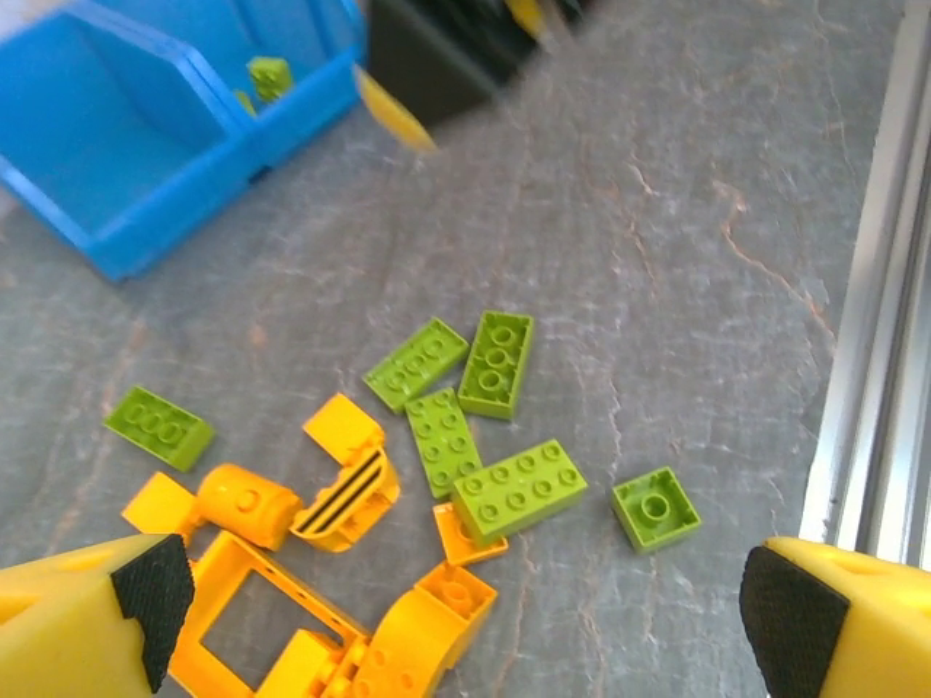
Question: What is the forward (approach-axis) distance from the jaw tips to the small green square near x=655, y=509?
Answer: approx. 16 cm

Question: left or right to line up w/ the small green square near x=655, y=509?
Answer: right

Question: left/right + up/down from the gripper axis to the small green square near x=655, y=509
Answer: 10 cm right and 13 cm down

